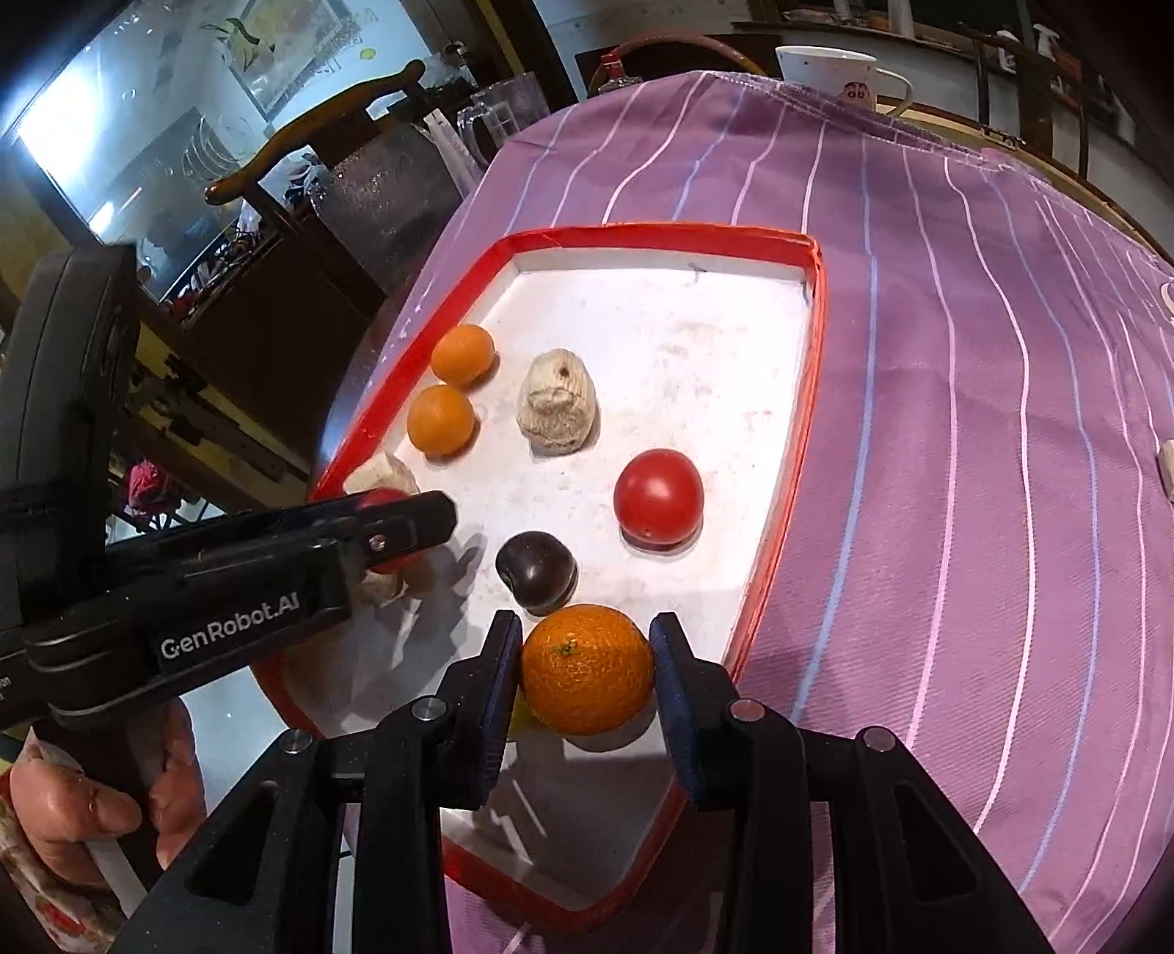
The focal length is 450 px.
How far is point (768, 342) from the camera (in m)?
0.186
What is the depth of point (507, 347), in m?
0.244
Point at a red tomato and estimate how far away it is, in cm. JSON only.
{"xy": [658, 498], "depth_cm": 14.3}
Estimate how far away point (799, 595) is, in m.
0.135
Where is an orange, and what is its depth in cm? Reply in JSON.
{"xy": [585, 660], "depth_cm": 10.5}
